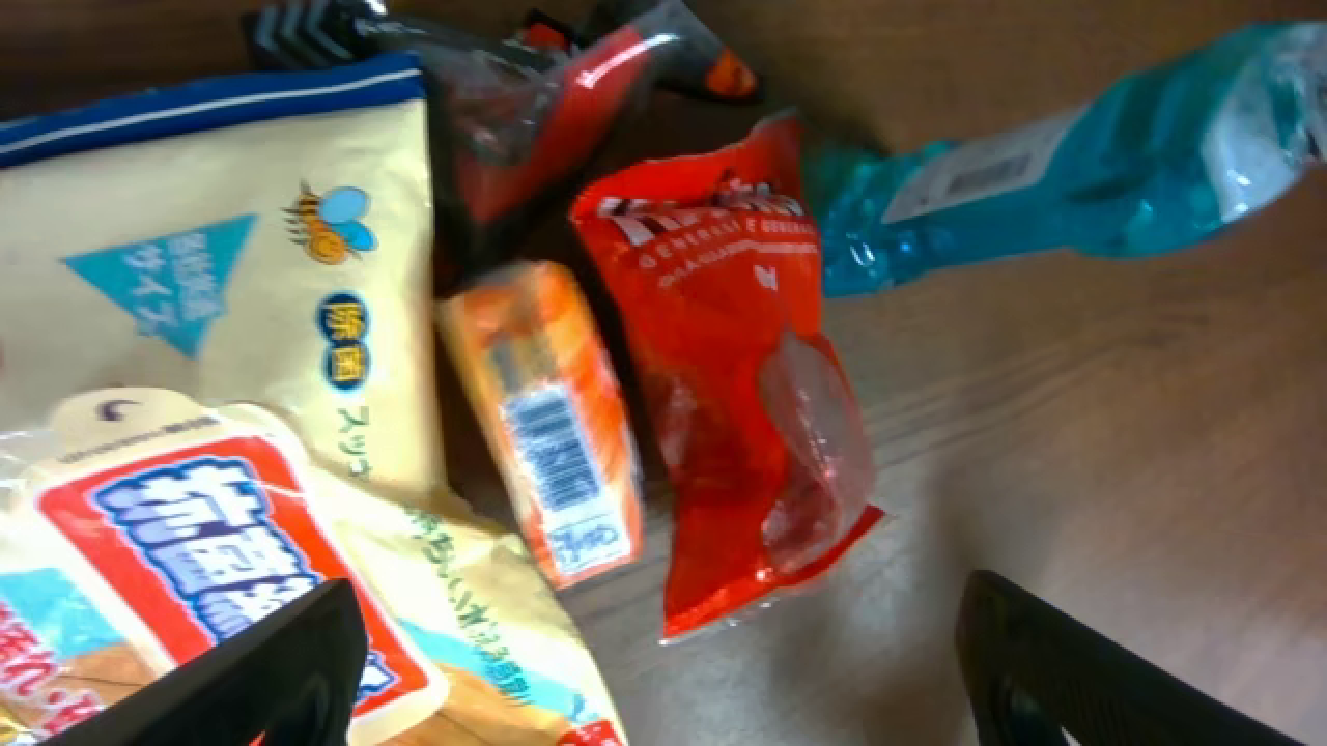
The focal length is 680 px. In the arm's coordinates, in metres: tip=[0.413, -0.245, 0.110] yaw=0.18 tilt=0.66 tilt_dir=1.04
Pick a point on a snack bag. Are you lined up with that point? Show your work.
Snack bag: at (693, 224)
Going straight down, the gripper lands at: (513, 517)
Offset right in the image ≈ 0.044 m
Offset up in the image ≈ 0.076 m
Image right, in the arm's axes = (cos(yaw), sin(yaw)) = (cos(0.18), sin(0.18)) = (0.984, 0.179)
Image up, in the arm's axes = (-sin(yaw), cos(yaw)) = (-0.179, 0.984)
Move = offset right * image right + offset up * image up = 0.044 * (0.984, 0.179) + 0.076 * (-0.179, 0.984) = (0.030, 0.083) m
Goal = tip + move = (0.413, -0.245) + (0.030, 0.083) = (0.443, -0.162) m
Distance to move = sqrt(0.030^2 + 0.083^2) = 0.088 m
Lined up (within 0.02 m)? 0.088 >= 0.02, so no
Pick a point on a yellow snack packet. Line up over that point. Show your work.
Yellow snack packet: at (177, 525)
Going straight down, the gripper lands at: (513, 517)
Offset right in the image ≈ -0.068 m
Offset up in the image ≈ 0.005 m
Image right, in the arm's axes = (cos(yaw), sin(yaw)) = (cos(0.18), sin(0.18)) = (0.984, 0.179)
Image up, in the arm's axes = (-sin(yaw), cos(yaw)) = (-0.179, 0.984)
Move = offset right * image right + offset up * image up = -0.068 * (0.984, 0.179) + 0.005 * (-0.179, 0.984) = (-0.068, -0.007) m
Goal = tip + move = (0.413, -0.245) + (-0.068, -0.007) = (0.345, -0.252) m
Distance to move = sqrt((-0.068)^2 + (-0.007)^2) = 0.068 m
Lined up before moving (within 0.02 m)? 0.068 >= 0.02, so no
